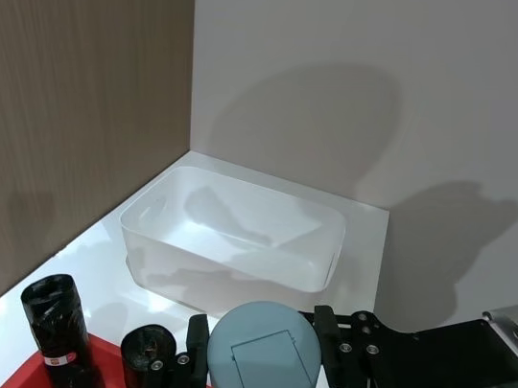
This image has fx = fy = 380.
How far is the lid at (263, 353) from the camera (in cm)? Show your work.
Real size ~ 4.9 cm
Opposite edges: (207, 359), (320, 348)
Apparent size = sqrt((320 - 207)**2 + (359 - 348)**2) = 114 px
Distance = focal length * real size / apparent size = 380 * 4.9 / 114 = 16.3 cm
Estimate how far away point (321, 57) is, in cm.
70.8
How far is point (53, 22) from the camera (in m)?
0.472
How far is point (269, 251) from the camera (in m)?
0.668
